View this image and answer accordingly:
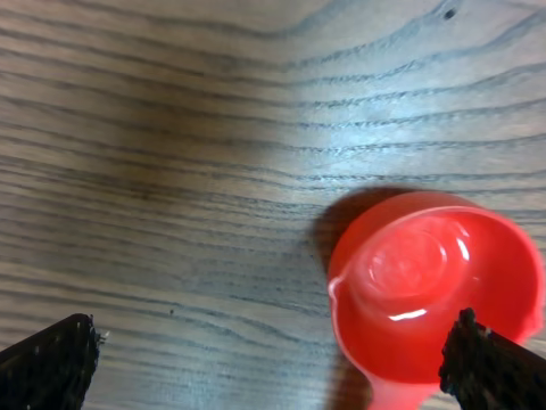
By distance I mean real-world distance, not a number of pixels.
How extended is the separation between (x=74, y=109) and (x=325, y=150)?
8.9 centimetres

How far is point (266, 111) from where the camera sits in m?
0.129

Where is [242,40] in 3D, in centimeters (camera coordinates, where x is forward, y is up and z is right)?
(12.5, 5.6, -1.0)

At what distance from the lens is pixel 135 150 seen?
0.131 meters

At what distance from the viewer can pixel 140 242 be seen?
5.43 inches

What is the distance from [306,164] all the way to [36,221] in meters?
0.101

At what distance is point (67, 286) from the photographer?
141 millimetres

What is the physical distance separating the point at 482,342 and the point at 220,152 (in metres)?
0.097

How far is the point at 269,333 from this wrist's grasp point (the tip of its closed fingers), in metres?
0.053

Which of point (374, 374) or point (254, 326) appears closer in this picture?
point (374, 374)

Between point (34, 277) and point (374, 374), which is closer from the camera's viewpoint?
point (374, 374)

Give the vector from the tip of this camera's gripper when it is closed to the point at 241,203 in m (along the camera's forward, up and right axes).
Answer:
(0.040, 0.035, -0.012)

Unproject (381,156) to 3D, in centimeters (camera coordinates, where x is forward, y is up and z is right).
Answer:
(13.3, 1.7, 3.9)

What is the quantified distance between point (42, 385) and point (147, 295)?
66 mm

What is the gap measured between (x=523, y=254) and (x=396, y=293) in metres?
0.045

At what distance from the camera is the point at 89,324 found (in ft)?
0.311

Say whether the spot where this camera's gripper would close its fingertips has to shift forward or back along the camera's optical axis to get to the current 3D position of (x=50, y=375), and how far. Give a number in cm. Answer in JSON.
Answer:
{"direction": "back", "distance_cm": 1.7}

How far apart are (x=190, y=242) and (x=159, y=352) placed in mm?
48

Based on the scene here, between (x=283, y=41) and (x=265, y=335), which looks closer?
(x=283, y=41)

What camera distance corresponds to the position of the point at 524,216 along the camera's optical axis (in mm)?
138

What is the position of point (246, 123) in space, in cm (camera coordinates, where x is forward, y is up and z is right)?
(13.0, 2.9, -0.9)

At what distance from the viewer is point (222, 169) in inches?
5.24

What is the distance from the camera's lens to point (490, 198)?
13.6cm

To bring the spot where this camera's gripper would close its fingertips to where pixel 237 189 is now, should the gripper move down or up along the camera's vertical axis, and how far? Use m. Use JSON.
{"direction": "up", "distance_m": 0.040}

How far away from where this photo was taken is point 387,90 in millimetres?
128
